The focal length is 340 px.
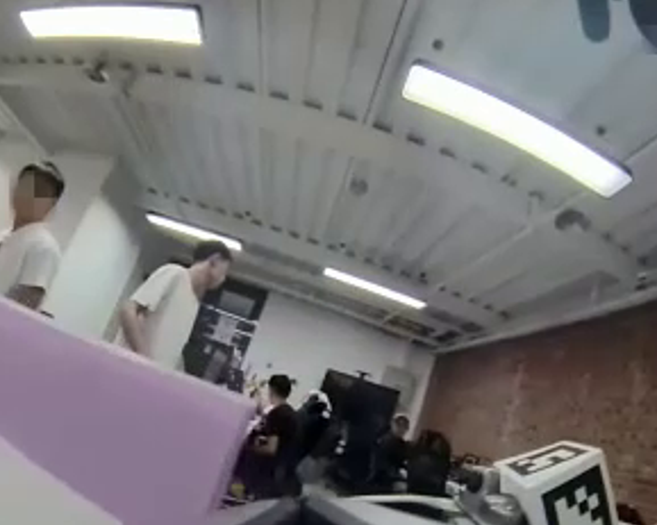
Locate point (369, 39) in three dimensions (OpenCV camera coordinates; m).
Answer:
(0.237, -1.219, 1.778)

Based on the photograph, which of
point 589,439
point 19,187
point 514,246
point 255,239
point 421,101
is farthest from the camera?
point 255,239

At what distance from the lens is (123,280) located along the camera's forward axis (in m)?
4.081

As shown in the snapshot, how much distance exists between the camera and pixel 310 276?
14.796 ft

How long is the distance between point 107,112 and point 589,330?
4.839m

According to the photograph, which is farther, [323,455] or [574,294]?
[574,294]

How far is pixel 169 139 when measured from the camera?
3.047 meters

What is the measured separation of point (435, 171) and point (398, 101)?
0.524 m

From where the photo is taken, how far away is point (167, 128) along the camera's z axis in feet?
9.488

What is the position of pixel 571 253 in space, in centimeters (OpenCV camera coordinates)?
(211.8, -15.2, 274.1)

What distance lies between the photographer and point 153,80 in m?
2.290

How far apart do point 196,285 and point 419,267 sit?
2.959 meters

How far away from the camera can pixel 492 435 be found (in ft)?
10.849

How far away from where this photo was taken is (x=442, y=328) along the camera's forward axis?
4.714 meters

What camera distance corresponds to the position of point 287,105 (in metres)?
2.321

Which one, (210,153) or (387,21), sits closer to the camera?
(387,21)

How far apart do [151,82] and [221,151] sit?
89.0 cm
